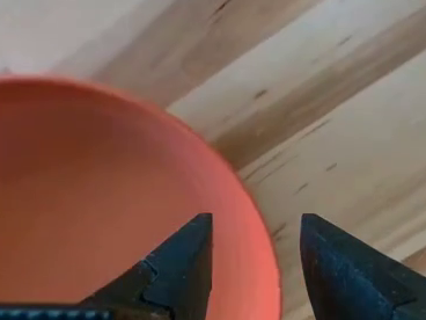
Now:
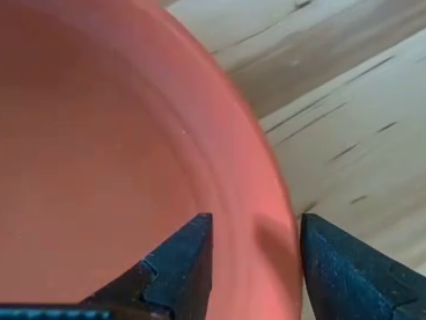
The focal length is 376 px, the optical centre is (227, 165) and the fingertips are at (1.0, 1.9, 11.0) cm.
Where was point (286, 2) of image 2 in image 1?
[249, 94]
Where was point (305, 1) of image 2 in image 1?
[261, 92]
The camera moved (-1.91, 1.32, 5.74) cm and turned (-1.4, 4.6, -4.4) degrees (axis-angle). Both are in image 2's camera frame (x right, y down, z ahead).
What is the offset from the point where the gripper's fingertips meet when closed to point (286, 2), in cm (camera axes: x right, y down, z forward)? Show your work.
In image 1: (249, 94)
Lens distortion: small
Corrected for the turn = (249, 94) rotated by (1.4, -4.6, 4.4) degrees = (225, 85)
Disparity in y = 85 − 2 = 83 px
Pixels from centre = 85 − 165 = -80 px
Depth = (focal length × move down − pixels from centre × move ahead) / disparity = (376 × 1.32 − (-80) × 5.74) / 83 = (496.32 − (-459.2)) / 83 = 955.52 / 83 = 11.5 cm
Right of the camera = (x − centre x) × depth / focal length = (286 − 227) × 11.5 / 376 = 1.8 cm
Down from the camera = (y − centre y) × depth / focal length = (2 − 165) × 11.5 / 376 = -5.0 cm
Offset = (right, down, depth) − fingertips = (1.8, -5.0, 11.5) − (1.0, 1.9, 11.0) = (0.8, -6.9, 0.5) cm
Is that point where the fingertips would close? no
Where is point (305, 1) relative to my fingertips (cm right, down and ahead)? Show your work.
In image 1: (261, 92)
Lens distortion: small
Corrected for the turn = (261, 92) rotated by (1.4, -4.6, 4.4) degrees = (237, 84)
Disparity in y = 84 − 1 = 83 px
Pixels from centre = 84 − 165 = -81 px
Depth = (focal length × move down − pixels from centre × move ahead) / disparity = (376 × 1.32 − (-81) × 5.74) / 83 = (496.32 − (-464.94)) / 83 = 961.26 / 83 = 11.6 cm
Right of the camera = (x − centre x) × depth / focal length = (305 − 227) × 11.6 / 376 = 2.4 cm
Down from the camera = (y − centre y) × depth / focal length = (1 − 165) × 11.6 / 376 = -5.1 cm
Offset = (right, down, depth) − fingertips = (2.4, -5.1, 11.6) − (1.0, 1.9, 11.0) = (1.4, -7.0, 0.6) cm
Is that point where the fingertips would close? no
